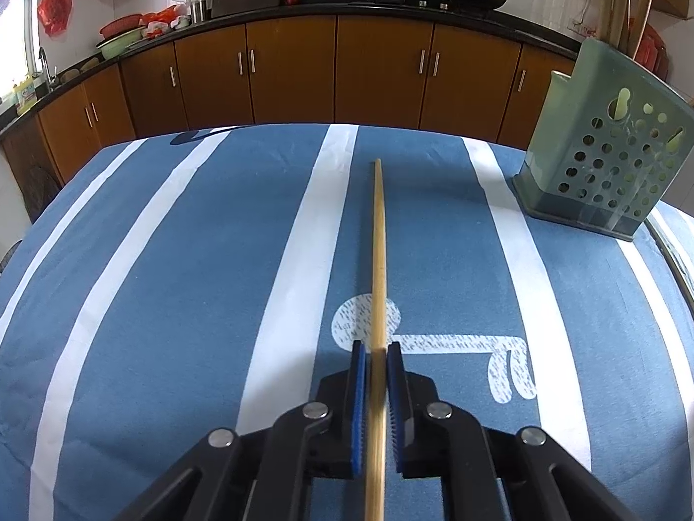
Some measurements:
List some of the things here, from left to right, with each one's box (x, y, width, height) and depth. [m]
1. brown wooden cabinet: [120, 42, 69, 96], 0.917 m
2. brown wooden cabinet: [175, 25, 78, 105], 0.937 m
3. brown wooden cabinet: [246, 16, 90, 108], 0.972 m
4. brown wooden cabinet: [335, 16, 98, 113], 0.990 m
5. brown wooden cabinet: [420, 25, 101, 117], 1.001 m
6. brown wooden cabinet: [498, 45, 76, 105], 0.916 m

